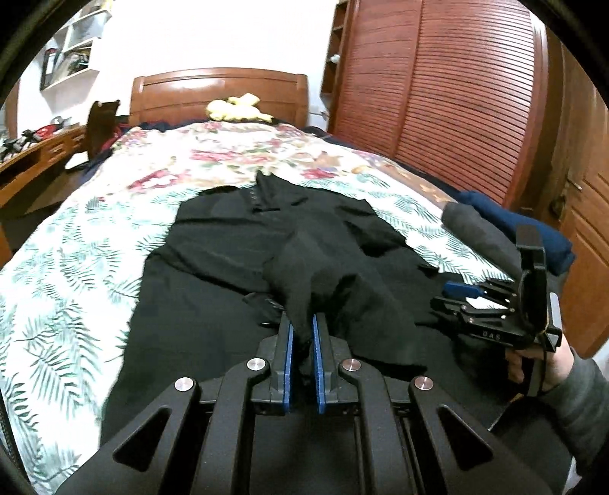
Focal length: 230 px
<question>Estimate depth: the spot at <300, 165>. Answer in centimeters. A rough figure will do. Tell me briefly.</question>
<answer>Approximately 73 cm.</answer>
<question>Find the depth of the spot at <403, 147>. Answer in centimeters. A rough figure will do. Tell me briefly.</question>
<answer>Looks like 98 cm.</answer>
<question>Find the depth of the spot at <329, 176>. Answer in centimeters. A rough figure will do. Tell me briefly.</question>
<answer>About 66 cm from the camera.</answer>
